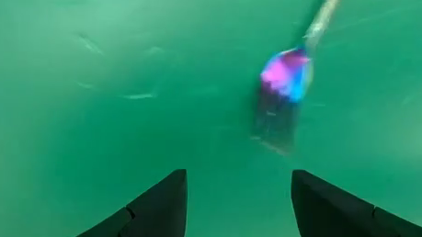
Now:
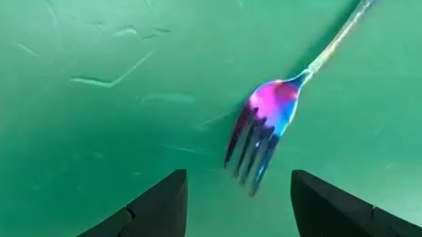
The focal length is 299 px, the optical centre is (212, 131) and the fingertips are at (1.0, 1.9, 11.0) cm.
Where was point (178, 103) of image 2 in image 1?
[205, 94]
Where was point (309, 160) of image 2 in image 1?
[334, 111]
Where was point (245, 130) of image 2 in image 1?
[262, 104]
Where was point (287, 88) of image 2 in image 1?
[294, 55]
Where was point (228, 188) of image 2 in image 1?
[256, 155]
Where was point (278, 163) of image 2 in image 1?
[305, 119]
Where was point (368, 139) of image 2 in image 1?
[387, 78]
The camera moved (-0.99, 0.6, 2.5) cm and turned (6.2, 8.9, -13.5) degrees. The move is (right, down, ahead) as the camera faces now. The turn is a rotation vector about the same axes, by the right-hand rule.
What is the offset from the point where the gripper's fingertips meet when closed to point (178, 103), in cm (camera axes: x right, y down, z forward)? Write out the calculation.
Match in image 1: (205, 94)
Lens distortion: small
Corrected for the turn = (205, 94) rotated by (-6.2, -8.9, 13.5) degrees = (164, 120)
Parallax in y = 120 − 103 = 17 px
Pixels from centre = 120 − 131 = -11 px
Depth = (focal length × move down − pixels from centre × move ahead) ÷ parallax = (299 × 0.6 − (-11) × 2.5) ÷ 17 = (179.4 − (-27.5)) ÷ 17 = 206.9 ÷ 17 = 12.2 cm
Right of the camera = (x − centre x) × depth ÷ focal length = (178 − 212) × 12.2 ÷ 299 = -1.4 cm
Down from the camera = (y − centre y) × depth ÷ focal length = (103 − 131) × 12.2 ÷ 299 = -1.1 cm
Offset = (right, down, depth) − fingertips = (-1.4, -1.1, 12.2) − (1.0, 1.9, 11.0) = (-2.4, -3.0, 1.2) cm
If I closed now, would that point be between the fingertips? no
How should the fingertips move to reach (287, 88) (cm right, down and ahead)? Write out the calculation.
Match in image 1: (294, 55)
Lens distortion: small
Corrected for the turn = (294, 55) rotated by (-6.2, -8.9, 13.5) degrees = (256, 105)
Parallax in x = 256 − 287 = -31 px
Pixels from centre = 256 − 212 = 44 px
Depth = (focal length × move right − pixels from centre × move ahead) ÷ parallax = (299 × (-0.99) − 44 × 2.5) ÷ (-31) = (-296.01 − 110) ÷ (-31) = -406.01 ÷ (-31) = 13.1 cm
Right of the camera = (x − centre x) × depth ÷ focal length = (287 − 212) × 13.1 ÷ 299 = 3.3 cm
Down from the camera = (y − centre y) × depth ÷ focal length = (88 − 131) × 13.1 ÷ 299 = -1.9 cm
Offset = (right, down, depth) − fingertips = (3.3, -1.9, 13.1) − (1.0, 1.9, 11.0) = (2.3, -3.8, 2.1) cm
If I closed now, would that point be between the fingertips? no
